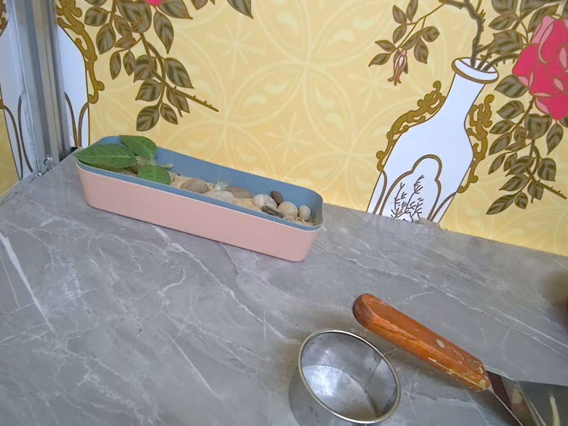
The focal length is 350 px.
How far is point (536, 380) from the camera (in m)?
0.32
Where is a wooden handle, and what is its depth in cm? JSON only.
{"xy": [378, 317], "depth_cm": 24.8}
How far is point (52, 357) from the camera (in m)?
0.24
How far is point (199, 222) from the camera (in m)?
0.37
